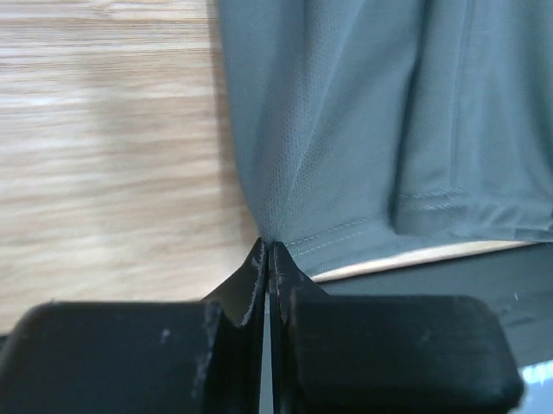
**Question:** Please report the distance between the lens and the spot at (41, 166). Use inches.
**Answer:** Approximately 5.3 in.

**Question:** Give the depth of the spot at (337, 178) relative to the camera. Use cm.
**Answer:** Approximately 16.2 cm.

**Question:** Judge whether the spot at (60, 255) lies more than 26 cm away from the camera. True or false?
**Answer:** False.

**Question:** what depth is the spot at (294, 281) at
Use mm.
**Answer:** Approximately 98 mm.

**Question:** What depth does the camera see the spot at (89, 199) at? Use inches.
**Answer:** Approximately 5.6 in.

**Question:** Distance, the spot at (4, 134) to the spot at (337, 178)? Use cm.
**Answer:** Approximately 13.7 cm.

